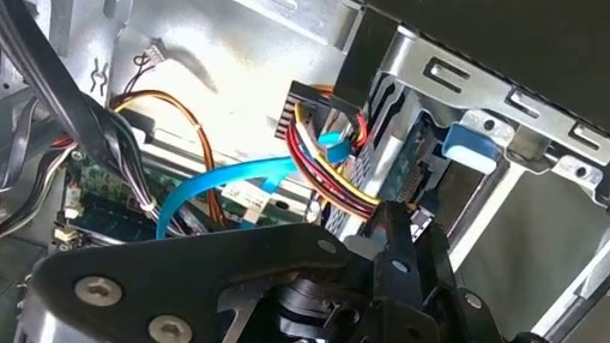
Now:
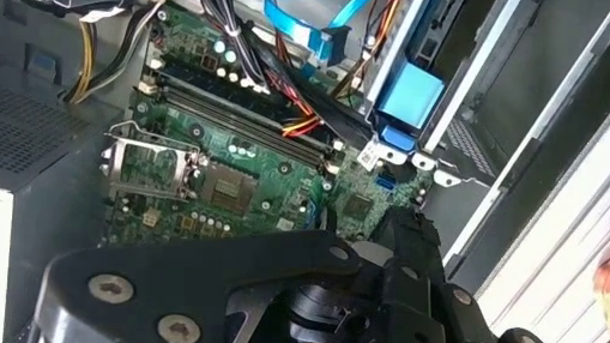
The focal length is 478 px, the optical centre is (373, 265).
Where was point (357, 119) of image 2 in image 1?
hidden
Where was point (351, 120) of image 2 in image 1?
hidden
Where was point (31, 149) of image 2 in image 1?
out of view
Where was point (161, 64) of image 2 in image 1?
[78, 212]
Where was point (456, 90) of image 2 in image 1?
hidden
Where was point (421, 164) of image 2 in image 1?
out of view
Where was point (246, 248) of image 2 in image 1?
on the gripper
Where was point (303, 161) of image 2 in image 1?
hidden
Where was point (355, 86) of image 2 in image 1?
hidden
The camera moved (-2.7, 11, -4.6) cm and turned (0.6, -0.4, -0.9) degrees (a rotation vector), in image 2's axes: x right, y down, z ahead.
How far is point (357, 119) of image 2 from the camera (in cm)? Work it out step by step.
In image 1: hidden, so can't triangulate
Depth ≈ 31.5 cm
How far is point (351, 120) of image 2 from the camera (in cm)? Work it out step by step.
In image 1: hidden, so can't triangulate
Depth ≈ 31.3 cm
